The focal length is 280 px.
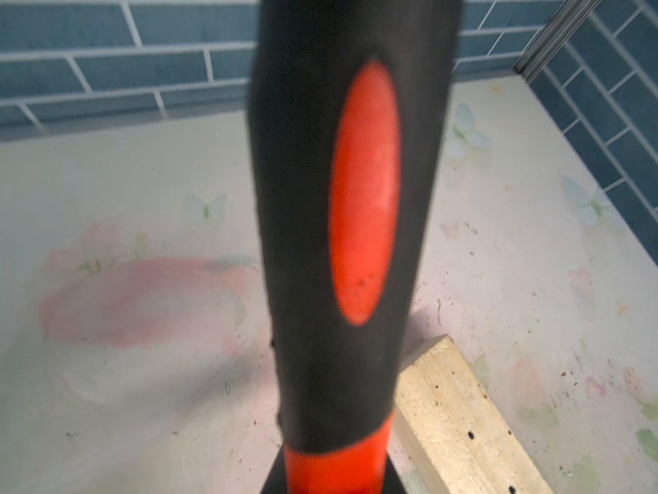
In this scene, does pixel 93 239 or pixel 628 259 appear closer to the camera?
pixel 93 239

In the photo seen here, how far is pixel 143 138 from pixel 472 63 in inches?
20.57

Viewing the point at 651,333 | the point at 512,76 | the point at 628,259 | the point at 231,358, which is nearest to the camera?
the point at 231,358

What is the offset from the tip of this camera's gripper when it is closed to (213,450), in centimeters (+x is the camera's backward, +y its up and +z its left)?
(-11.6, -9.3, 9.1)

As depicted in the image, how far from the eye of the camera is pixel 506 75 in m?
0.502

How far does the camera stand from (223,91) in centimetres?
34.7

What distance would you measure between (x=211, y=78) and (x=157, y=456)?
1.160ft

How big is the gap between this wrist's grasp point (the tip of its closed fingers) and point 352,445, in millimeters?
44

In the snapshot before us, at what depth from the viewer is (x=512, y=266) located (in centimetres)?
34.3

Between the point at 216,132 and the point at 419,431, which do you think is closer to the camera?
the point at 419,431

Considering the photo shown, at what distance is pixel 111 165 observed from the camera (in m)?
0.278

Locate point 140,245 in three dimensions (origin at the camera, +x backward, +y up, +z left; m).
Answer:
(-0.255, 0.000, 0.172)

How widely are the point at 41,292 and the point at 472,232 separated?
436mm

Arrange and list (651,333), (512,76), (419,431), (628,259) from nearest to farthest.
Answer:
(419,431), (651,333), (628,259), (512,76)

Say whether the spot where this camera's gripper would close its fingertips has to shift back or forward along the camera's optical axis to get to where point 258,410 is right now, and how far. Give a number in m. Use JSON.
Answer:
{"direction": "forward", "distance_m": 0.133}

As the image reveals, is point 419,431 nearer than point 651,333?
Yes

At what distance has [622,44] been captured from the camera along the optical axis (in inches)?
16.79

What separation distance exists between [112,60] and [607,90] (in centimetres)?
67.3

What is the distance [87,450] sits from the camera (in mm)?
192

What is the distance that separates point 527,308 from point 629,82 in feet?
1.253

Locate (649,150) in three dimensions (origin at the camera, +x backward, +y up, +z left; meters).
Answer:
(-0.424, 0.136, -0.484)

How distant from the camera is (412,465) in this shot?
23.4 centimetres

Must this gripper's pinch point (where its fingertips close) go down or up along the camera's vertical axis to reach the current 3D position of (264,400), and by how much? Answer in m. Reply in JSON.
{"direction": "down", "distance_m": 0.066}

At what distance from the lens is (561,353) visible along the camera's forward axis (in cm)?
31.2

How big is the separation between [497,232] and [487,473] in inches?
10.02

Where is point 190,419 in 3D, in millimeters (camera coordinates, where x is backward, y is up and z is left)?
(-212, -128, 110)

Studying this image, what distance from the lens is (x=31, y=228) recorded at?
241 millimetres
